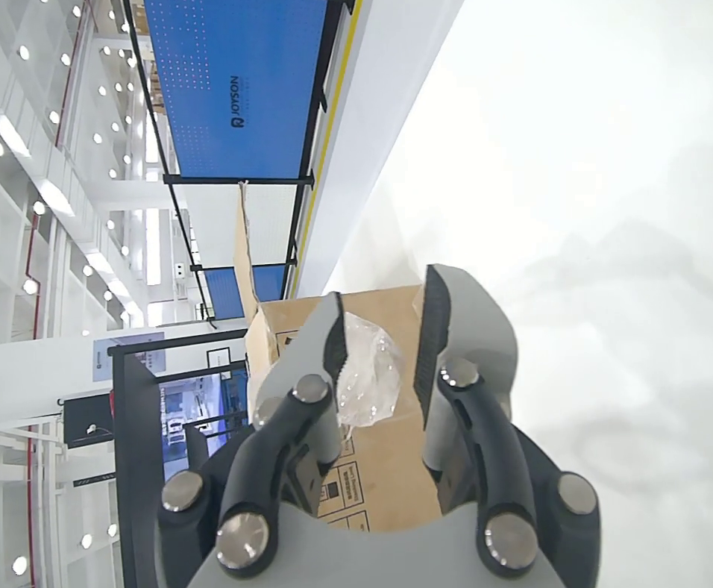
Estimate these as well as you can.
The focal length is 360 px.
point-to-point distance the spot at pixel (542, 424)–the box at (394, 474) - 11 cm
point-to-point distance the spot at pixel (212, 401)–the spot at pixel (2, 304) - 309 cm
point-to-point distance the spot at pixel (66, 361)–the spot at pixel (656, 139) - 385 cm
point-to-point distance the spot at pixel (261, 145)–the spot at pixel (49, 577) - 484 cm
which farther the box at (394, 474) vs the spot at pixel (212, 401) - the spot at pixel (212, 401)
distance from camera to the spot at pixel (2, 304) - 428 cm
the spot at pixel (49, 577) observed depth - 383 cm
